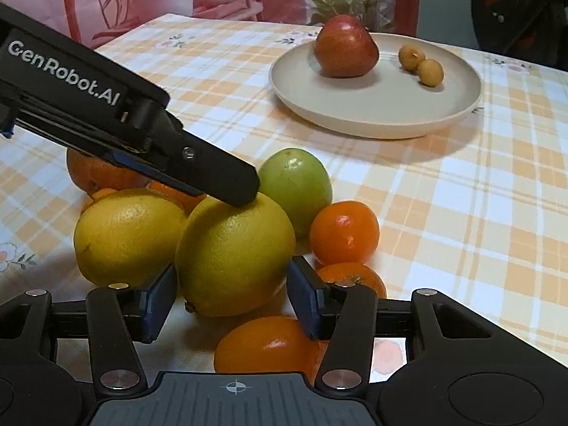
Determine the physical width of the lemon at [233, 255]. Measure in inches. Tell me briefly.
Width-wise, the lemon at [233, 255] comes in at 1.9 inches.
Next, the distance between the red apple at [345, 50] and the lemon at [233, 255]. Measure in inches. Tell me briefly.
As the crow flies, the red apple at [345, 50] to the lemon at [233, 255] is 9.9 inches.
